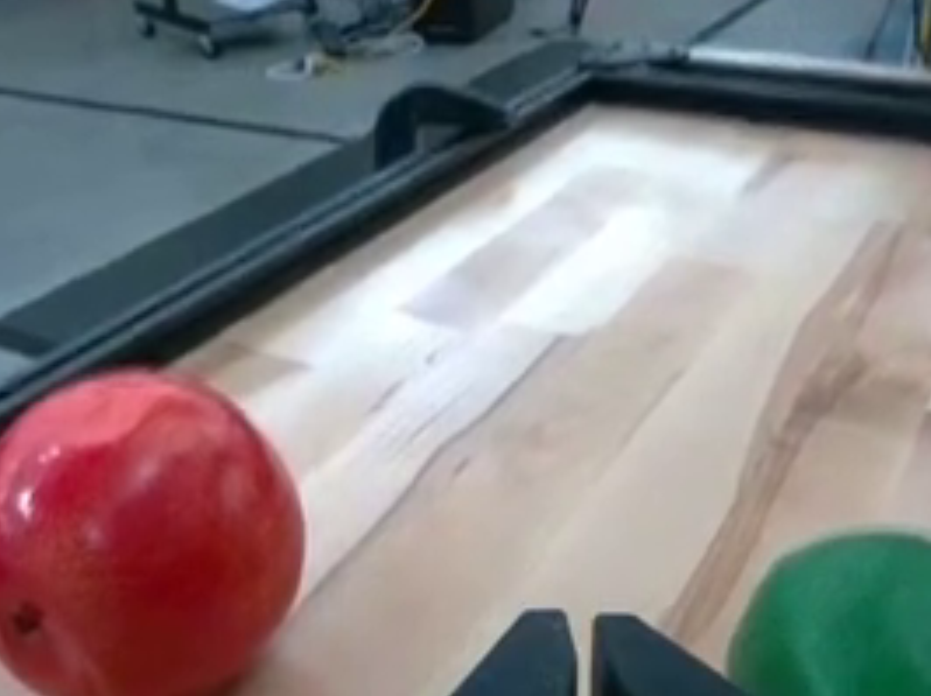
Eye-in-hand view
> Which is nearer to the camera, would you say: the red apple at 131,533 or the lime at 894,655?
The lime.
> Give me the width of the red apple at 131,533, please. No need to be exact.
Approx. 8 cm.
